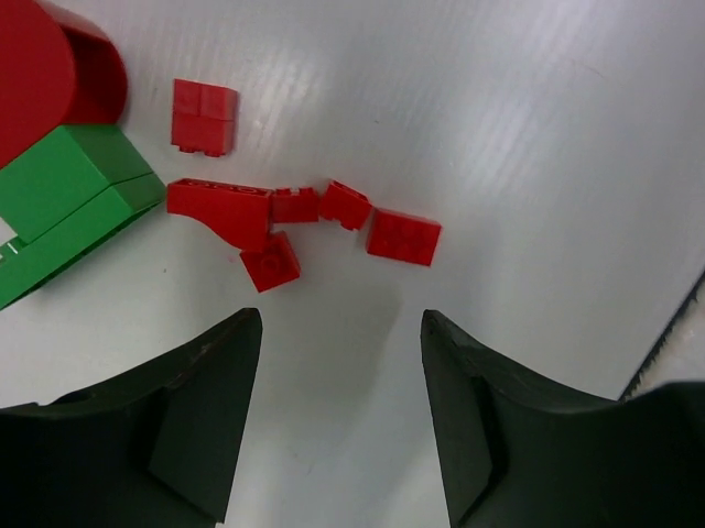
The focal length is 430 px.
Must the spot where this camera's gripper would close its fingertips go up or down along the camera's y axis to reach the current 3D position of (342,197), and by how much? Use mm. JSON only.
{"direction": "up", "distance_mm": 40}

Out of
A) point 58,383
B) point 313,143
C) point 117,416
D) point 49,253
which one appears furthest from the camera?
point 58,383

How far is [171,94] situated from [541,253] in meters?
0.14

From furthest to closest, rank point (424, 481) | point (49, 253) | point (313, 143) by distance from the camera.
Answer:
point (424, 481) > point (313, 143) > point (49, 253)

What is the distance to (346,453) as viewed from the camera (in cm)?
18.8

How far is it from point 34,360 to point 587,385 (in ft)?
0.74

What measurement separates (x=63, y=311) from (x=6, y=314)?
2.0cm

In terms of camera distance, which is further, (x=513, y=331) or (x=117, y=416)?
(x=513, y=331)

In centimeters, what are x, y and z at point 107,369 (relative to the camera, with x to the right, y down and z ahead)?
(-9.7, 3.9, 16.8)

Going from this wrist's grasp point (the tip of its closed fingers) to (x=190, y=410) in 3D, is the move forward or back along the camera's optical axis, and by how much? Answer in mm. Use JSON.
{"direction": "back", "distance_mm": 61}

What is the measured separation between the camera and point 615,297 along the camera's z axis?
173mm

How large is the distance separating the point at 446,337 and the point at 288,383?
8.7 centimetres

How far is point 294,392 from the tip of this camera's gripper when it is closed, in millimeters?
47

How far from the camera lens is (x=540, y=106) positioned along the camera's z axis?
0.15 m

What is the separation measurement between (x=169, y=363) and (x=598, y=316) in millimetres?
162

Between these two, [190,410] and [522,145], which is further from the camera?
[522,145]

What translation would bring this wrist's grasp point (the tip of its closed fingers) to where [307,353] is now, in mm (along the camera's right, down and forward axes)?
(-13, 17, 22)

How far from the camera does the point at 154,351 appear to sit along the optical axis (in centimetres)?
16.6

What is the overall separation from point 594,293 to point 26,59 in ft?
0.65

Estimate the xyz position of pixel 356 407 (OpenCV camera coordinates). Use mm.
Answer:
(0, 58, 181)

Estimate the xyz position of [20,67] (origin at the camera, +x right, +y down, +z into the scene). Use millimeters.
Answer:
(-83, -50, 106)

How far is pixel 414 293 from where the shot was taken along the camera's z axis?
0.17 m

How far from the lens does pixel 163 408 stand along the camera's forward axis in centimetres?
7.7

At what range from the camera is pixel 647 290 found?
0.568ft

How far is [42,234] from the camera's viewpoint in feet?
0.39

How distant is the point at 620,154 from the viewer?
0.506 ft

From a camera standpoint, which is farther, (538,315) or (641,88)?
(538,315)
